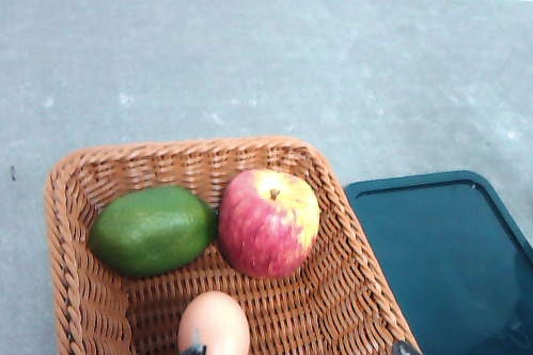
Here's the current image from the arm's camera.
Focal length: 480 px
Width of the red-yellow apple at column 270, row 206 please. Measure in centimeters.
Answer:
6.7
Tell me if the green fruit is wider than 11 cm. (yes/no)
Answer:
No
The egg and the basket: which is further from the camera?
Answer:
basket
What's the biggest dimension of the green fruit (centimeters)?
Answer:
8.2
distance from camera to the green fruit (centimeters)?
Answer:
31.2
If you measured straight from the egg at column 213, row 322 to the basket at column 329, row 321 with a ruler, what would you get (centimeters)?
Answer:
9.2
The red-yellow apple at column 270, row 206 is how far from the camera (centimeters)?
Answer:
31.6
